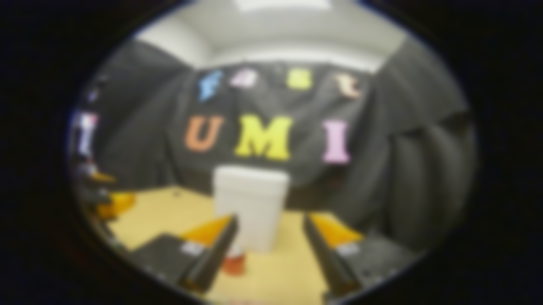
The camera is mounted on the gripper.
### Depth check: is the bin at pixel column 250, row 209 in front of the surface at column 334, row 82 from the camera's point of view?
yep

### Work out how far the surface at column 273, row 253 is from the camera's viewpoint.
13.4 inches

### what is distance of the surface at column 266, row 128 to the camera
34.0 inches

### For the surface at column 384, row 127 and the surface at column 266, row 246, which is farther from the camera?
the surface at column 384, row 127

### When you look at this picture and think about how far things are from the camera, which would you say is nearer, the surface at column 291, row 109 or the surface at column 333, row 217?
the surface at column 333, row 217

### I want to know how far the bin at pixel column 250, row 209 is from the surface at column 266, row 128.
25.8 inches

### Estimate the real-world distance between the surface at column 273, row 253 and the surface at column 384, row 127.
42.2 inches

